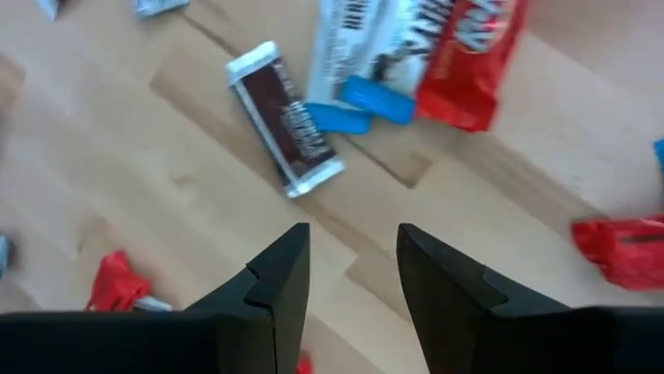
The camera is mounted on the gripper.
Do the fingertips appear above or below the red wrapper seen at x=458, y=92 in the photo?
below

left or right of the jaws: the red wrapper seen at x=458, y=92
right

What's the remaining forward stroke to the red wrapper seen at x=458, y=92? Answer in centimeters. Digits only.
5.3

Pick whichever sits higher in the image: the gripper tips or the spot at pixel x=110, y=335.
the gripper tips

